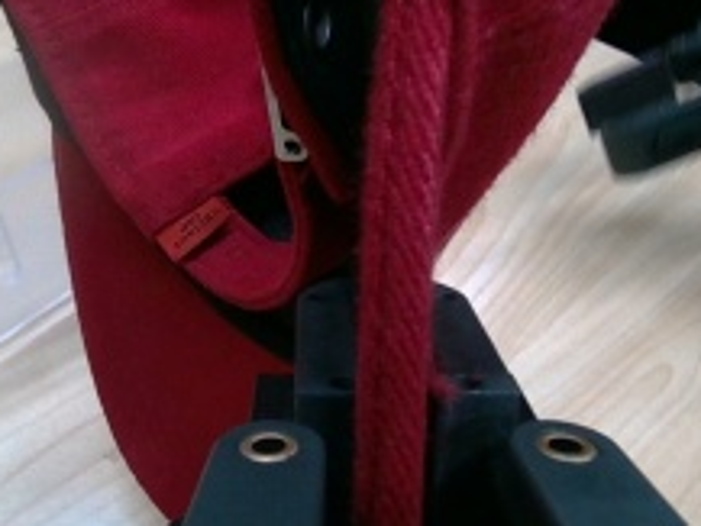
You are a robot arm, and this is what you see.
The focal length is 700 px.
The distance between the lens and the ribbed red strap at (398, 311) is 70 mm.
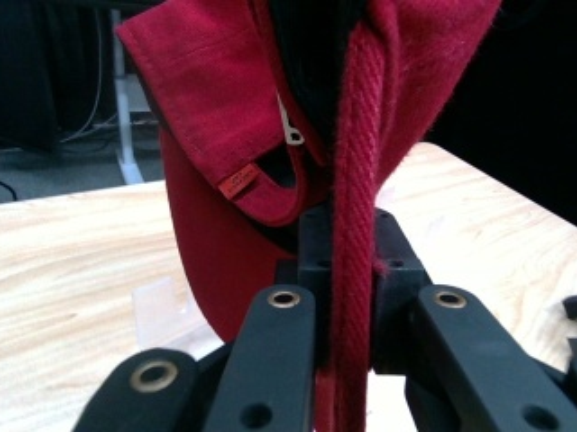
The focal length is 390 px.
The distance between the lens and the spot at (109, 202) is 437 mm.
